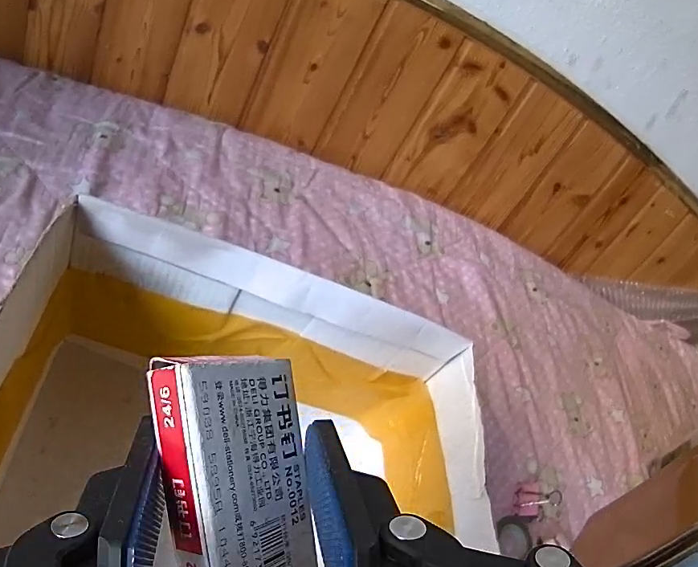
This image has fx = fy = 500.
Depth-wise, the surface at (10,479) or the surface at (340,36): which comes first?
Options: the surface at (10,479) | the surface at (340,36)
the surface at (10,479)
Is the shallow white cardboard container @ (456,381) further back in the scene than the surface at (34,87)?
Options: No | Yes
No
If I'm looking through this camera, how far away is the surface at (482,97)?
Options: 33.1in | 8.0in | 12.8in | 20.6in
20.6in
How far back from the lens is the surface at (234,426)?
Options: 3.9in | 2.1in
3.9in
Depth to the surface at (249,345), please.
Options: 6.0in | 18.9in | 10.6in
10.6in
